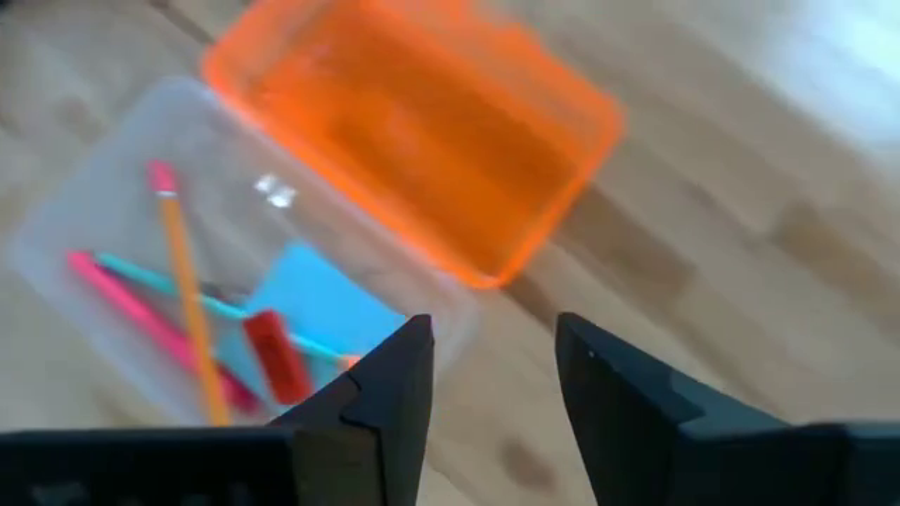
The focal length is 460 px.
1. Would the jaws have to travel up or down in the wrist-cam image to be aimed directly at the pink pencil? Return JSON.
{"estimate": "down"}
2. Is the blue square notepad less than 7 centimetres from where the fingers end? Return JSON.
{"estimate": false}
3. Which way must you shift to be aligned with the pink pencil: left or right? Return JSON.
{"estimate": "left"}
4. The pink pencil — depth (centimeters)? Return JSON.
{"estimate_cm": 25}
